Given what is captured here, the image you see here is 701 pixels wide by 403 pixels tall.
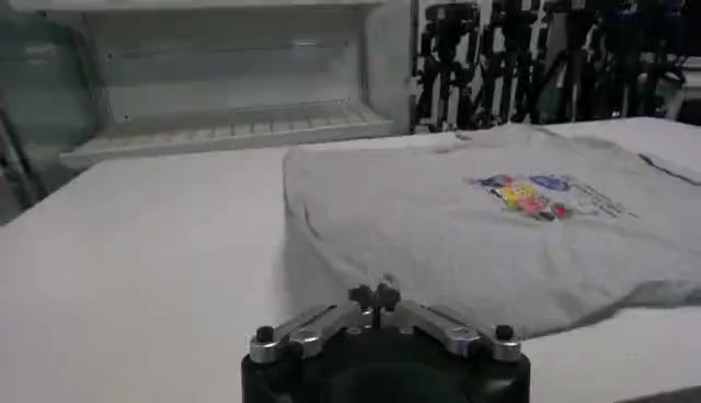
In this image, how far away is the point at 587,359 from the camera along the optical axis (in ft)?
0.811

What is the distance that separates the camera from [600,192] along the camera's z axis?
0.477 meters

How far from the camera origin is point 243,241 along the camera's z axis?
15.77 inches

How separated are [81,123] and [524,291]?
4.177ft

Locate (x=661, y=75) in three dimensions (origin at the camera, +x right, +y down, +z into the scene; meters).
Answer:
(1.121, -0.476, 1.301)

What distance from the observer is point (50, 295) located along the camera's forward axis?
326 millimetres

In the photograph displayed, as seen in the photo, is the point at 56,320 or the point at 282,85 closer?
the point at 56,320

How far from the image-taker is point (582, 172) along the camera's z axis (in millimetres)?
543

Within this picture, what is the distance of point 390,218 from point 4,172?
919 millimetres

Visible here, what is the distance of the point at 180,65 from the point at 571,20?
4.614 ft

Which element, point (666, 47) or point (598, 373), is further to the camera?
point (666, 47)

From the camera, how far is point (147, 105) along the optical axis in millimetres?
1252

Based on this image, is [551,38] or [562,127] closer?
[562,127]

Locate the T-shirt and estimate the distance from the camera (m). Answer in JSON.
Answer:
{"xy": [482, 237], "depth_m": 0.385}

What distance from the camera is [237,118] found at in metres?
1.214

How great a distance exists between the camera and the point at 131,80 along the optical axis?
1.212 meters

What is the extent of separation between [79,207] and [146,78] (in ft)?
2.979

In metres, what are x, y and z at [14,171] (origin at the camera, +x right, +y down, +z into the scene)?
(-0.763, -0.079, 0.814)
